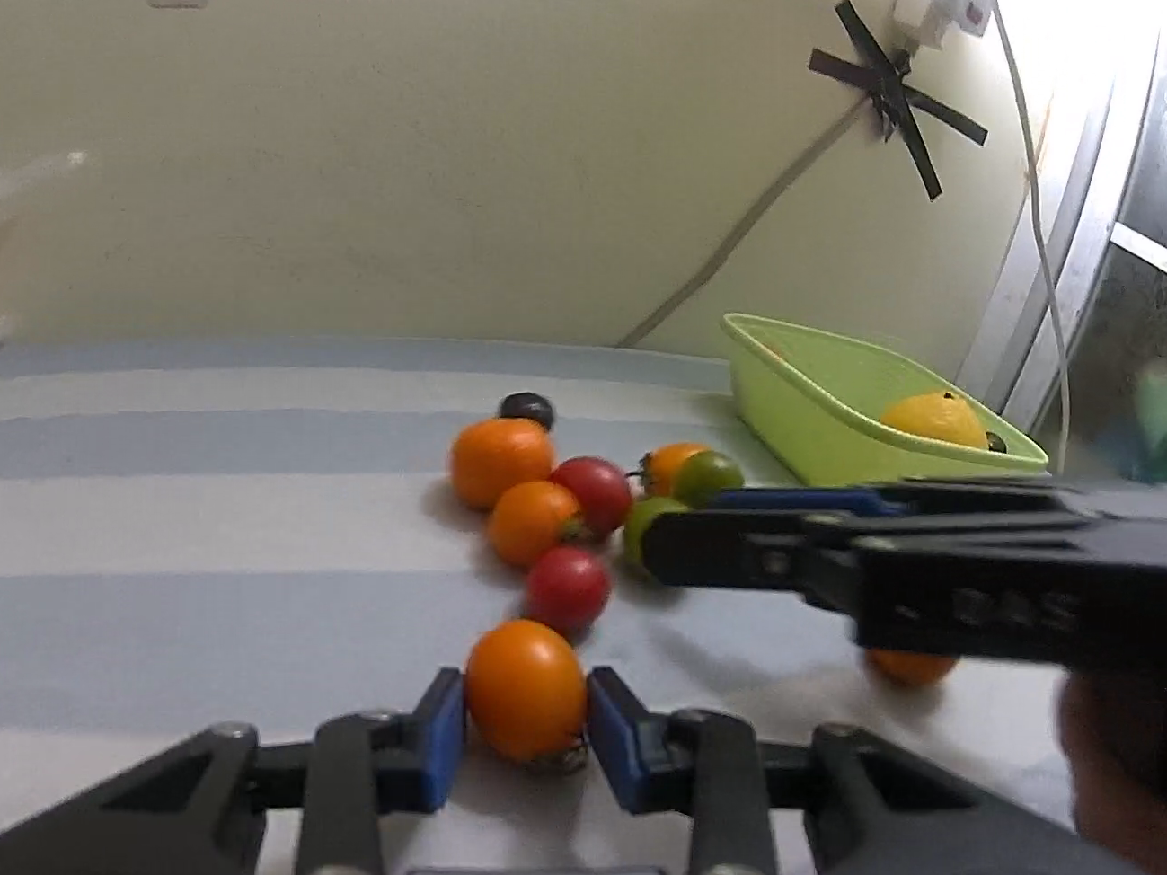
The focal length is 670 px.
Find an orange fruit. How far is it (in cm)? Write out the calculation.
Position in the image: (522, 672)
Opposite edges: (507, 623), (543, 755)
Size in the image = √((543 - 507)² + (755 - 623)²) = 137 px
True size ≈ 3.0 cm
Depth = focal length · true size / size in the image = 670 · 3.0 / 137 = 14.7 cm
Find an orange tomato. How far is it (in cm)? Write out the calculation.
Position in the image: (537, 514)
Opposite edges: (492, 545), (572, 492)
Size in the image = √((572 - 492)² + (545 - 492)²) = 96 px
True size ≈ 3.1 cm
Depth = focal length · true size / size in the image = 670 · 3.1 / 96 = 21.6 cm
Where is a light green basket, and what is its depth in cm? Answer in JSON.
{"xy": [812, 392], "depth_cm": 28.5}
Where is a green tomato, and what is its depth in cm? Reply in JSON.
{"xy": [707, 473], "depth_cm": 24.0}
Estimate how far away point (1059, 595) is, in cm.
8.6
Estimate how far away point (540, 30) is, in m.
0.315
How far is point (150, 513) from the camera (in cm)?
20.9
